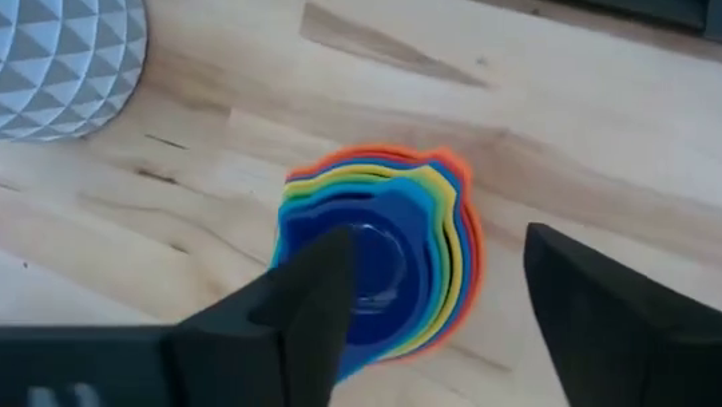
the cups @ (375, 253) position wrt fingertips (millimeters; count right and down and forward as positive): -20, 22, 32
left-right and up-down from the gripper axis to the plant pot @ (48, 39) (millimeters; positive means right and down): -171, -43
forward reach from the gripper tips to the plant pot @ (48, 39) (millimeters): 107
